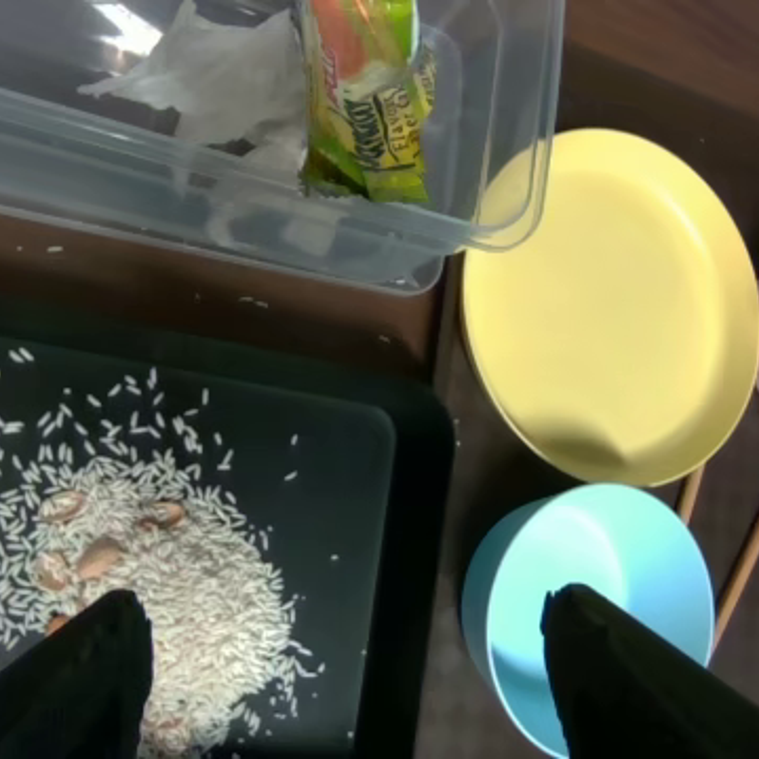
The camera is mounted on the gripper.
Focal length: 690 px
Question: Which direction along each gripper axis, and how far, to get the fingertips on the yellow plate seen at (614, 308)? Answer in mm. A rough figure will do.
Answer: Move the gripper 147 mm right, 54 mm down and 276 mm forward.

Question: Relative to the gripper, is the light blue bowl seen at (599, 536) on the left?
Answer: no

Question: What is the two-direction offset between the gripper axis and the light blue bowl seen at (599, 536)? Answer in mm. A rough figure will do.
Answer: You'd move 127 mm right and 143 mm down.

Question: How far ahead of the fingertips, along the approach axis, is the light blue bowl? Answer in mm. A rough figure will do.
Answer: I'd say 197 mm.

